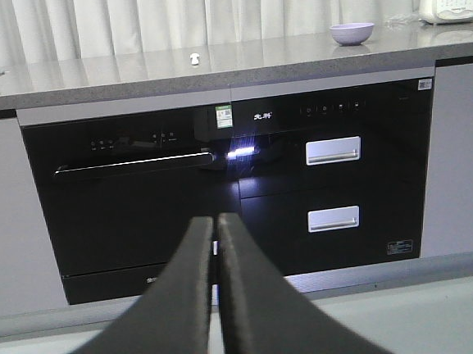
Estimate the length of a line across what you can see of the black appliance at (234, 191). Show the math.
True span ≈ 115.7 cm
Edges: (45, 215), (425, 168)
Span in pixels = √((425 - 45)² + (215 - 168)²) = 383 px
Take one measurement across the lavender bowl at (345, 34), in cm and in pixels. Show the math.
True span ≈ 11.5 cm
Edges: (331, 34), (370, 34)
Span in pixels = 370 - 331 = 39 px
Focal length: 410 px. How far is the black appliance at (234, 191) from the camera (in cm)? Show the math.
Depth = focal length × true span / span in pixels = 410 × 115.7 / 383 = 123.9 cm
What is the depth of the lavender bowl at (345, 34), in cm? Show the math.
Depth = focal length × true span / span in pixels = 410 × 11.5 / 39 = 120.9 cm
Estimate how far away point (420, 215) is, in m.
1.330
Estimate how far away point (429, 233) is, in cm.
135.3
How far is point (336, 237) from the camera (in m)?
1.333
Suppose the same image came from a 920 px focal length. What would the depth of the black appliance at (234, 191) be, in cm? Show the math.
Depth = focal length × true span / span in pixels = 920 × 115.7 / 383 = 277.9 cm
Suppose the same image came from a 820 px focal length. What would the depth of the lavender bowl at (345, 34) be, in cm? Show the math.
Depth = focal length × true span / span in pixels = 820 × 11.5 / 39 = 241.8 cm
